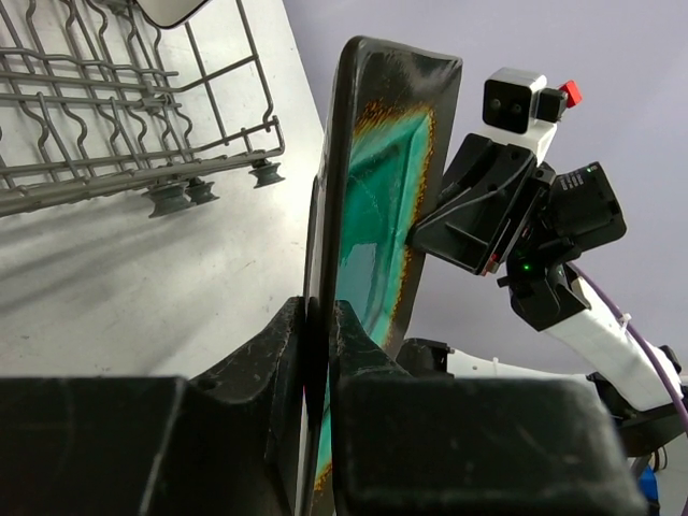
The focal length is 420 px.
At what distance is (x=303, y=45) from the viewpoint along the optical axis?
2.410 ft

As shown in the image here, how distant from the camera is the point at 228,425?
1.83 inches

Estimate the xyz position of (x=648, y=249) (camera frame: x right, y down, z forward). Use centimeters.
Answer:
(51.9, -2.0, 69.2)

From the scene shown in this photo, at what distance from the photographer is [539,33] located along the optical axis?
0.633m

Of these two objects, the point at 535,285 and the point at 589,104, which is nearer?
the point at 535,285

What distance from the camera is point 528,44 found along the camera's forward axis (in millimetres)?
642

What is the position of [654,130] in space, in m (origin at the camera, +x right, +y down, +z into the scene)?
(0.479, -0.198, 0.627)

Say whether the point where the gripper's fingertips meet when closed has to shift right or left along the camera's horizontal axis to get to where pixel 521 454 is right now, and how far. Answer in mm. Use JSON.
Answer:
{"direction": "right", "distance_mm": 19}

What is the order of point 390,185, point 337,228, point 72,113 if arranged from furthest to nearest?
point 72,113 → point 390,185 → point 337,228

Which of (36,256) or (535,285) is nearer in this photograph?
(36,256)

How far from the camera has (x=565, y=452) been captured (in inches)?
1.21

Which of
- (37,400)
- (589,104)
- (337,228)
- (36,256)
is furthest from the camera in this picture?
(589,104)

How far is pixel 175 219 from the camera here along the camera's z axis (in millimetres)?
373

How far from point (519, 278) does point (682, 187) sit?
435 millimetres

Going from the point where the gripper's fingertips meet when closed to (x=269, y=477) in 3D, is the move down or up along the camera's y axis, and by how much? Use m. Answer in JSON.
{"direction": "down", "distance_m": 0.017}

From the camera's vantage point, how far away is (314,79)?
0.750m

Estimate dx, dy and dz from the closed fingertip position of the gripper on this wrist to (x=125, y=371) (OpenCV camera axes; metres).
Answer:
(-0.145, 0.061, 0.150)

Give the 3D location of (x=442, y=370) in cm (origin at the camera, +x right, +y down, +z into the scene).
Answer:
(14.1, 14.4, 55.8)

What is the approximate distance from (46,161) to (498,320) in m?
0.786

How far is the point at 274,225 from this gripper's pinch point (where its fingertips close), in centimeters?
38.9

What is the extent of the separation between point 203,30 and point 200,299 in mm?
302

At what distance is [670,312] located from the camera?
0.718 m

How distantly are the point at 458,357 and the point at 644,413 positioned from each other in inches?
8.58

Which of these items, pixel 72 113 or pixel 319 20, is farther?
pixel 319 20

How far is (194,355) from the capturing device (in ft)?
1.190

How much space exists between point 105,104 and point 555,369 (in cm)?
87.5

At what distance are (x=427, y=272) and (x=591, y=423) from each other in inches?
32.53
